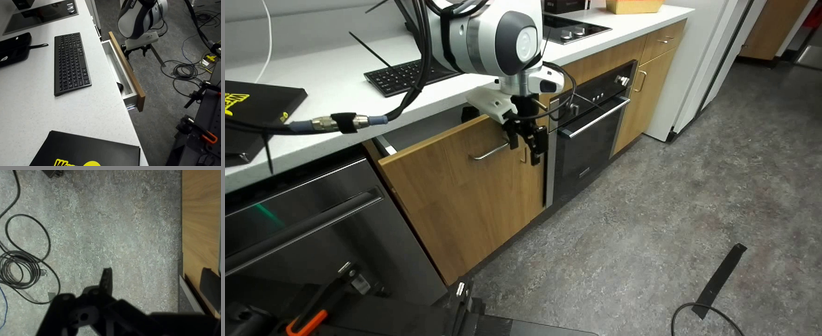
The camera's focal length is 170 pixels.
Estimate how far from the lens pixel (175, 294) is. Give it in cm. Reply in plain English. Answer: Pixel (175, 294) sits about 94.4 cm away.
Estimate, in the real 3D scene, the distance from pixel (175, 294) to pixel (7, 304). Give it in cm. Reply in plain English. Answer: 105.5 cm or so.
Measure pixel (142, 207) to pixel (3, 323), straight line. Give it in cm. Reply in plain English. Answer: Around 117.4 cm, point to point.
How much distance separates the camera from pixel (36, 304) in cm? Reply in plain English. Answer: It's about 111.3 cm away.
What's the as-the-crow-flies distance from pixel (130, 275) to pixel (36, 304) in cm? Reply in plain English. Answer: ~63.6 cm
